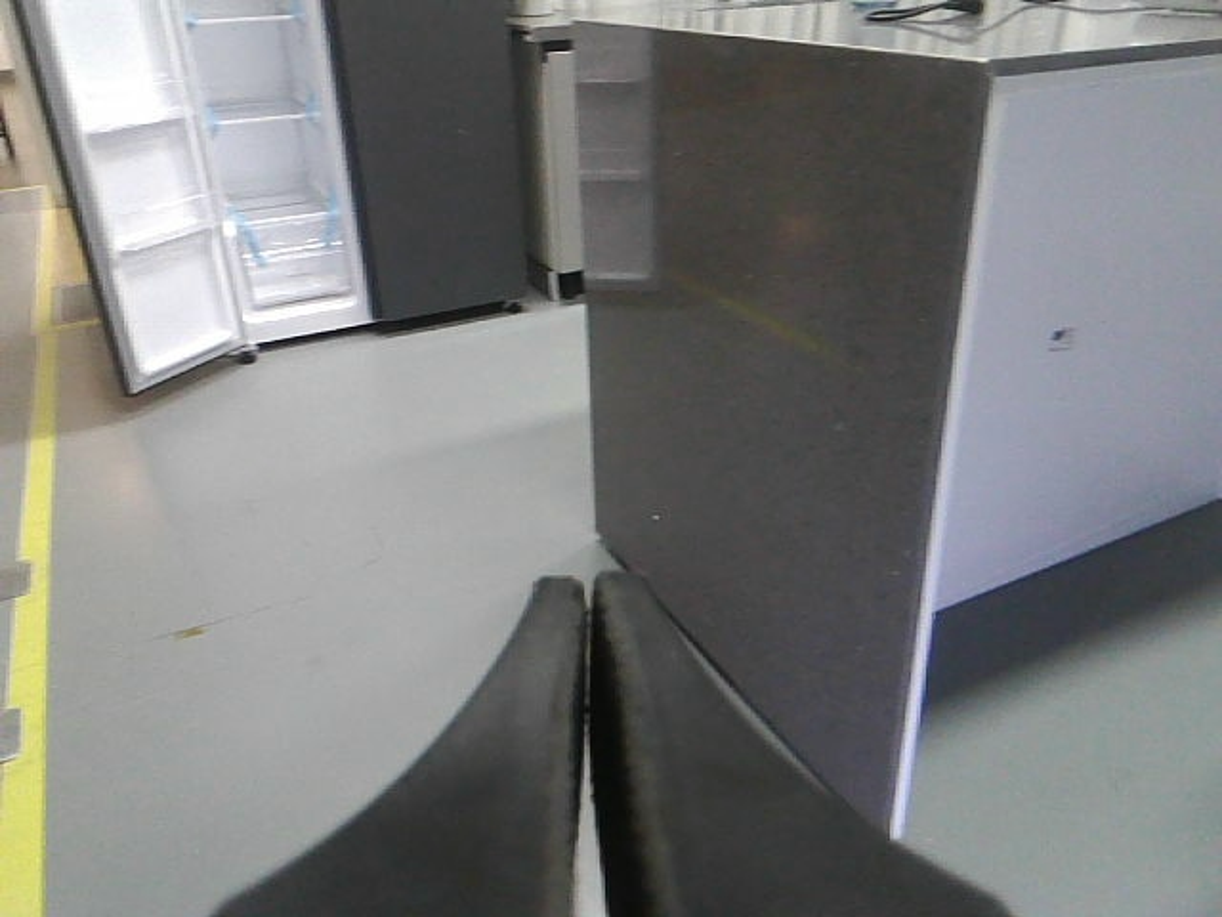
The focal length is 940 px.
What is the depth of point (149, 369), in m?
2.310
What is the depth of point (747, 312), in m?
1.145
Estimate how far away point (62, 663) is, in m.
1.499
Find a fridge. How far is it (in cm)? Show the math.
Position in the image: (197, 218)
Opposite edges: (74, 197), (509, 90)
Size in the image = sqrt((509 - 74)^2 + (197 - 90)^2) = 448 px
Physical size: about 113.1 cm
Depth = focal length * physical size / size in the image = 940 * 113.1 / 448 = 237.3 cm
